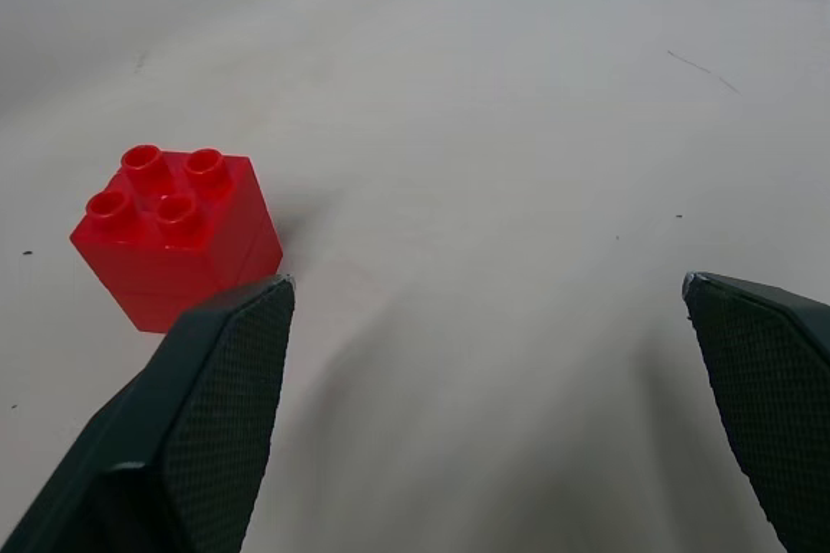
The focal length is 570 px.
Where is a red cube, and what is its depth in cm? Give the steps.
Pixel: (175, 233)
Endpoints: (93, 270), (257, 181)
Apparent span = √((257 − 93)² + (270 − 181)²) = 187 px
True span ≈ 4.0 cm
Distance from the camera = focal length × true span ÷ apparent span = 570 × 4.0 ÷ 187 = 12.2 cm
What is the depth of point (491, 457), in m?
0.12
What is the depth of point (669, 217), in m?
0.16
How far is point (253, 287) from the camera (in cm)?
9.1
